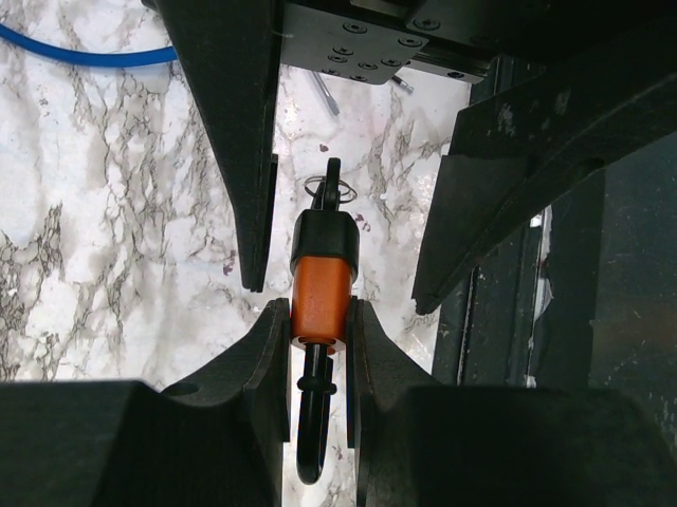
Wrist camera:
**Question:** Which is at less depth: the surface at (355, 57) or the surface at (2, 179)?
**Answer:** the surface at (355, 57)

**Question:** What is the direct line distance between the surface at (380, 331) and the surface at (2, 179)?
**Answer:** 44.6 cm

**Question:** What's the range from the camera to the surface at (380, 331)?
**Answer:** 11.1 cm

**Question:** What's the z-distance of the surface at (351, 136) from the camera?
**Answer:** 41.9 cm

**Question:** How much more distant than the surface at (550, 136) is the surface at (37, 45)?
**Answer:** 30.0 cm

